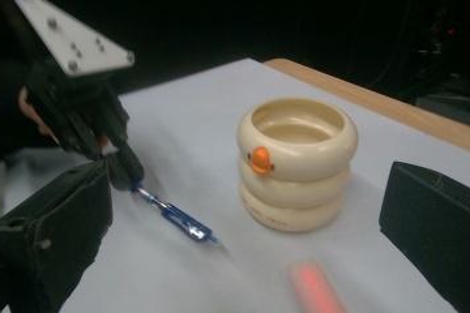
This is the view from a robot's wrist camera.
The breadth of the cream ringed pen holder is about 9.4 centimeters.
